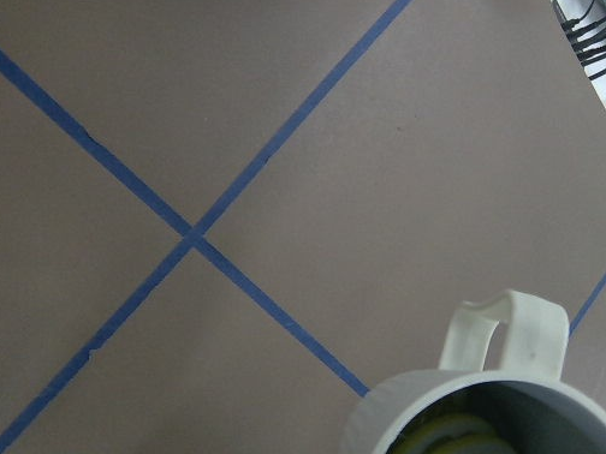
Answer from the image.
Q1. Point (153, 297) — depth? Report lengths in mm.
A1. roughly 400 mm

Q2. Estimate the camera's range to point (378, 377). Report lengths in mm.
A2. roughly 502 mm

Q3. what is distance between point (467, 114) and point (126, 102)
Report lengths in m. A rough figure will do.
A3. roughly 0.30 m

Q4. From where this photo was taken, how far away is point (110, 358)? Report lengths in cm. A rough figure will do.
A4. roughly 39 cm

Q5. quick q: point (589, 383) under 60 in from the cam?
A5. yes

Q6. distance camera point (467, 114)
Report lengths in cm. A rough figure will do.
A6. roughly 51 cm

